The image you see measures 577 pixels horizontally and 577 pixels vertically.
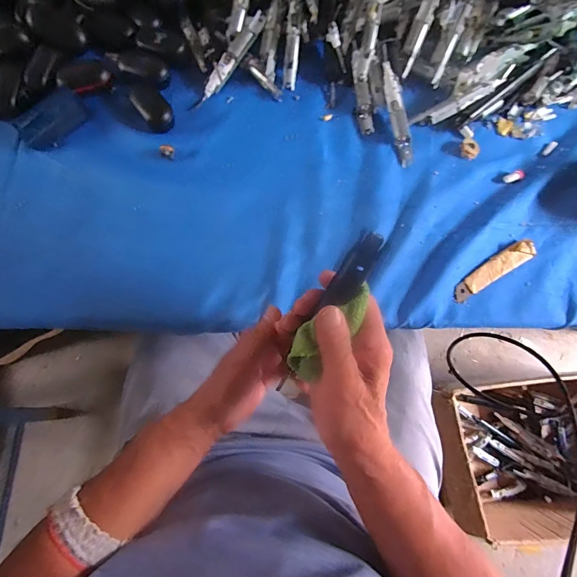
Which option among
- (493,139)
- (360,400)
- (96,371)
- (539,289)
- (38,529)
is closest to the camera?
(360,400)

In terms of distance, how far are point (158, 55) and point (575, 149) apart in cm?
52.0

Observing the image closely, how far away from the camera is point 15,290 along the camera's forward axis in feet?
1.403

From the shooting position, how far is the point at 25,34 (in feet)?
1.425

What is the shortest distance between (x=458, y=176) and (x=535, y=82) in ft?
0.501

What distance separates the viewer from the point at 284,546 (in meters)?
0.292

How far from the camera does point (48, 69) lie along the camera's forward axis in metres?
0.438

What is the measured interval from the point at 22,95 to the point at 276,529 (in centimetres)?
55.1

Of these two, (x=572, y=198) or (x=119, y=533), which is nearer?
(x=119, y=533)

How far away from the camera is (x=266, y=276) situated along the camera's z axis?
39.9 cm

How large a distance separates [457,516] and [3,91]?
1031 millimetres

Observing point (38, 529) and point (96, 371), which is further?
point (96, 371)

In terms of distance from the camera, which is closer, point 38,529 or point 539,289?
point 38,529

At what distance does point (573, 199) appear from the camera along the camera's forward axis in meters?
0.421

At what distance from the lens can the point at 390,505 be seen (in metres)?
0.272

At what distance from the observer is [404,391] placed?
0.470 metres

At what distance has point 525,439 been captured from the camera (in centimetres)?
88.4

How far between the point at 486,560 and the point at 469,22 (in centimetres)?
56.0

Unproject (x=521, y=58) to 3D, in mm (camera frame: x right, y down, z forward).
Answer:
(291, -287, 450)

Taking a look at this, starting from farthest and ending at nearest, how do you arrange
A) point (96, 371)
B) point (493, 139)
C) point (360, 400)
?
point (96, 371)
point (493, 139)
point (360, 400)

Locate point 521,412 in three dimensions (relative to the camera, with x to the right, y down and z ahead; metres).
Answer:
(0.591, 0.314, 0.910)

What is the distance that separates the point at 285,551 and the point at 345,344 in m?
0.180

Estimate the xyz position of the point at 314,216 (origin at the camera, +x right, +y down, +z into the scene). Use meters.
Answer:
(0.030, -0.083, 0.416)
